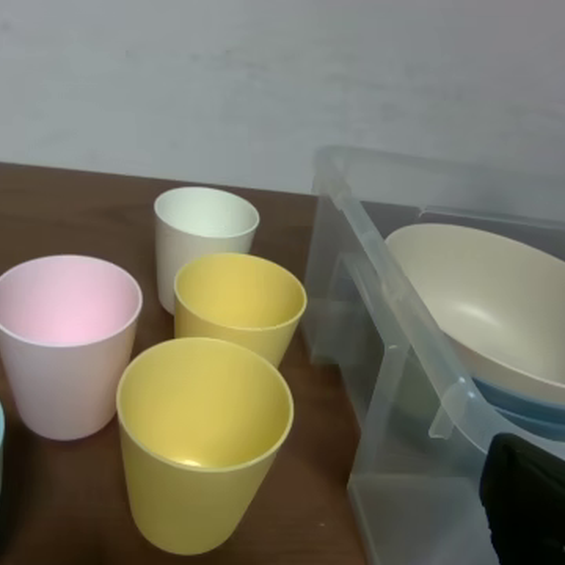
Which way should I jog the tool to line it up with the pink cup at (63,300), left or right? left
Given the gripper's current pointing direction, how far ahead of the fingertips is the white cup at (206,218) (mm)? approximately 309 mm
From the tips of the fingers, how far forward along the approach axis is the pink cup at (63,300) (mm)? approximately 190 mm
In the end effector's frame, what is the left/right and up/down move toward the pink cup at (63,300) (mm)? left: 96 mm, down: 66 mm
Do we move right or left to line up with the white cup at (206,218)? left
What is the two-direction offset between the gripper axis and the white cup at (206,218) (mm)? left: 19 mm, down: 58 mm
